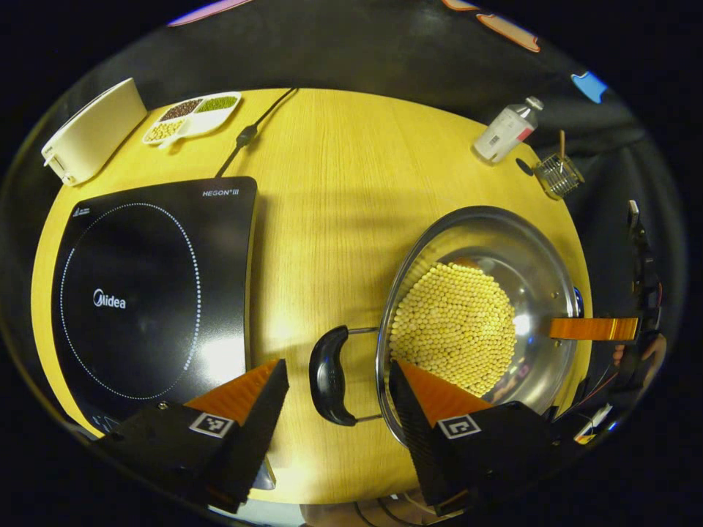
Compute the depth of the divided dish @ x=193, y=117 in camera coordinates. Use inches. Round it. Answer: 9 inches
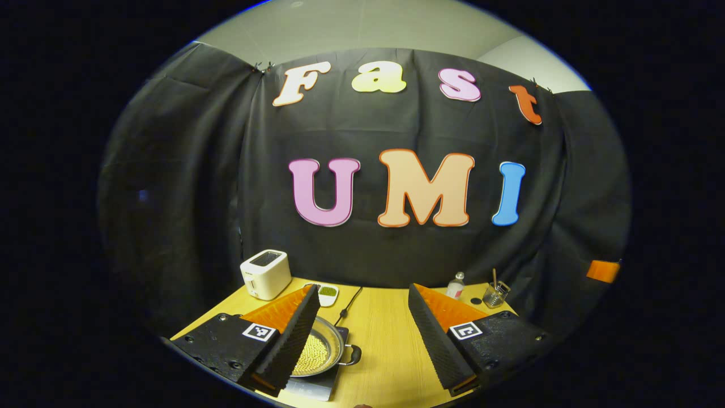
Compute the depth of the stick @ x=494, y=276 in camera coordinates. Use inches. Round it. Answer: 21 inches
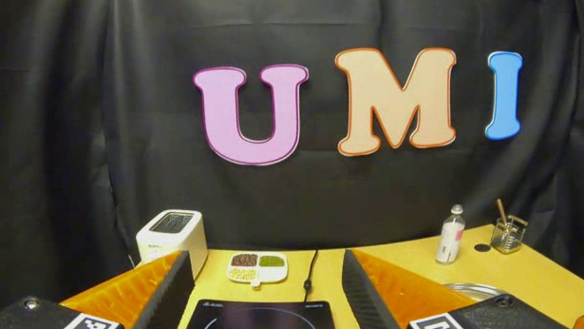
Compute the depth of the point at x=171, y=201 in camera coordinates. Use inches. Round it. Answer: 34 inches
